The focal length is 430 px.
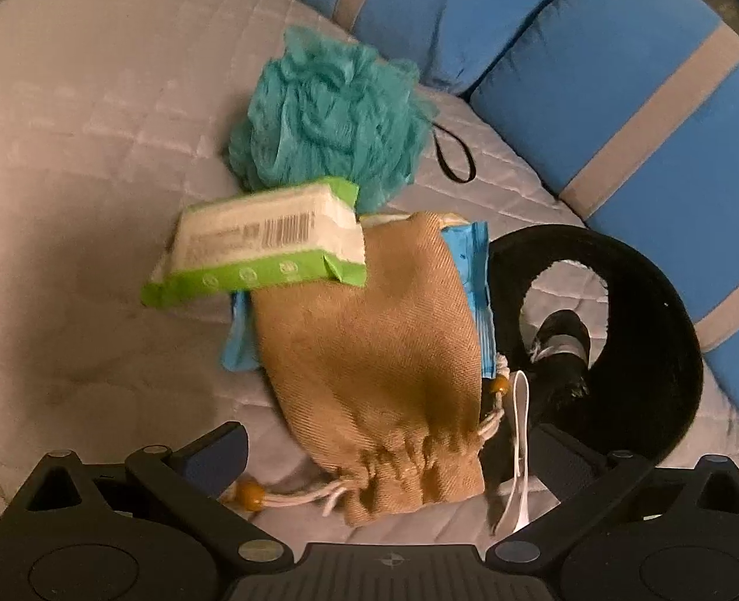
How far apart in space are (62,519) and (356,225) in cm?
17.5

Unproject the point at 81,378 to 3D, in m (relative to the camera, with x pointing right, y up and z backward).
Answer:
(-0.130, -0.033, -0.164)

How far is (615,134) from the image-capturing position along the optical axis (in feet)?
1.304

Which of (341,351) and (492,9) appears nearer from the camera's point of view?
(341,351)

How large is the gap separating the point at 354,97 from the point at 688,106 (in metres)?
0.391

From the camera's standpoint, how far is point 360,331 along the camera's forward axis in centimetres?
18.7

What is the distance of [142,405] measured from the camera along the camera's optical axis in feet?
0.560

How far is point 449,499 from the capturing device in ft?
0.513

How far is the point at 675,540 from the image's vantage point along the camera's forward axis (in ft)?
0.155

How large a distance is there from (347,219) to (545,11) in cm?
42.2

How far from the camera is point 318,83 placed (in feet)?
0.670

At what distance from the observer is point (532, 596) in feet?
0.142

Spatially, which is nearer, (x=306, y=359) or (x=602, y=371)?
(x=306, y=359)

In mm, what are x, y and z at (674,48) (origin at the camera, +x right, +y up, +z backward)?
(329, 287, -334)

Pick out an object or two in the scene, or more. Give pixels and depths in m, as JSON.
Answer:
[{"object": "tan drawstring pouch", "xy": [373, 359], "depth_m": 0.182}, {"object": "blue packet", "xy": [469, 266], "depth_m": 0.202}, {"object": "green-edged wipes pack", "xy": [268, 242], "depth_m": 0.190}, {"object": "black curved cushion", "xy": [619, 337], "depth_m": 0.232}, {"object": "teal bath pouf", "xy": [333, 114], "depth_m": 0.199}]

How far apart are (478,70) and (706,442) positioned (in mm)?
497

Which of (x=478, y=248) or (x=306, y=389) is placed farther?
(x=478, y=248)

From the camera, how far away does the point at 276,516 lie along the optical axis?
16.8 centimetres
